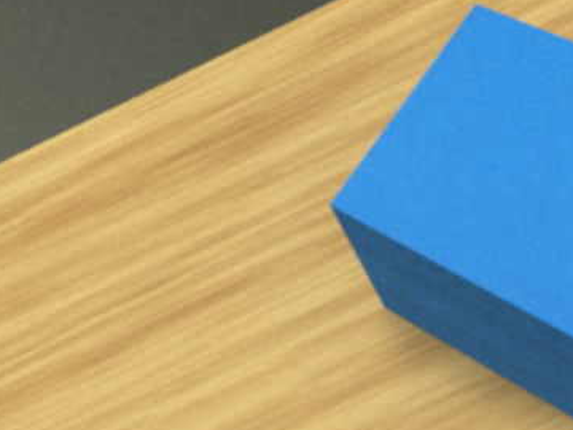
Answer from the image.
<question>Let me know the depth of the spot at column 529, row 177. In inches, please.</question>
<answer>6.2in.</answer>
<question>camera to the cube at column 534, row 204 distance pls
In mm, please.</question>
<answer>156mm.</answer>
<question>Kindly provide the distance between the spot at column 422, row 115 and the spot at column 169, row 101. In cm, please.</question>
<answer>9.1cm.</answer>
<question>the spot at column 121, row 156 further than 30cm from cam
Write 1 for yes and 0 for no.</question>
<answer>0</answer>
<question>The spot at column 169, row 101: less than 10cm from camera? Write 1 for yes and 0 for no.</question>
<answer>0</answer>
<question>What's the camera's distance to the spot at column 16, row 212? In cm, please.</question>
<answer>24.2cm.</answer>
